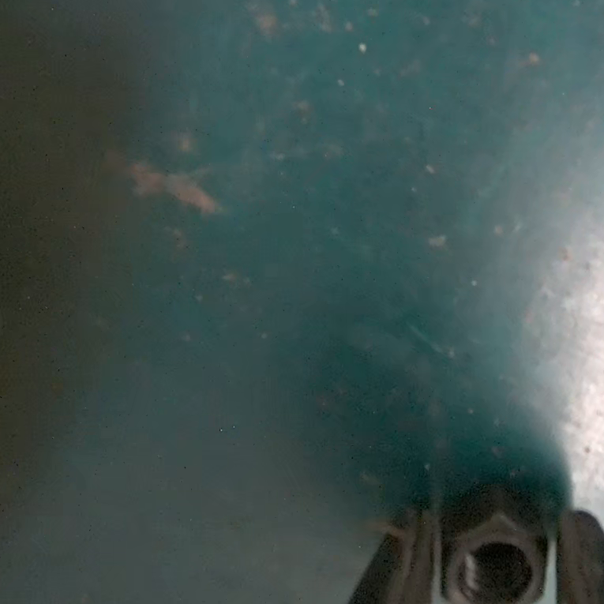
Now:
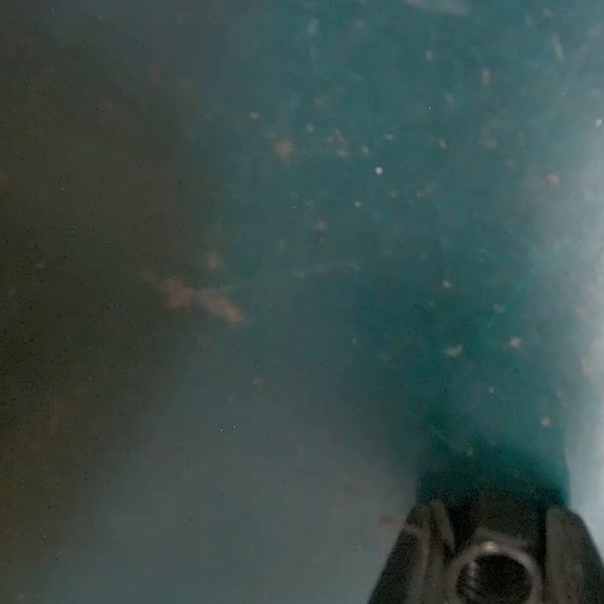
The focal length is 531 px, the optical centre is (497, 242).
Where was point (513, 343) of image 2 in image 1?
[496, 230]
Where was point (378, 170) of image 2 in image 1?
[362, 46]
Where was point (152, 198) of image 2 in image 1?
[122, 73]
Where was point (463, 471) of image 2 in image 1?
[444, 373]
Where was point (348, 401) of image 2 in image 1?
[326, 299]
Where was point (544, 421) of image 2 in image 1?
[527, 316]
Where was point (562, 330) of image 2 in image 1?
[544, 217]
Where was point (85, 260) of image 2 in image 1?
[44, 141]
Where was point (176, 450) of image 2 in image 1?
[135, 361]
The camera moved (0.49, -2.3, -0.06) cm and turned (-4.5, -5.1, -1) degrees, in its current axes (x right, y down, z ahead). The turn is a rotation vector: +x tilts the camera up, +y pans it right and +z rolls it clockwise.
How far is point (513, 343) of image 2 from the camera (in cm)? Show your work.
In image 1: (496, 230)
Lens distortion: small, but non-square pixels can throw off triangulation
Depth by eye ~ 8.4 cm
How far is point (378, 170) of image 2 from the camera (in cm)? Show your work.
In image 1: (362, 46)
Lens distortion: small, but non-square pixels can throw off triangulation
Depth by eye ~ 7.7 cm
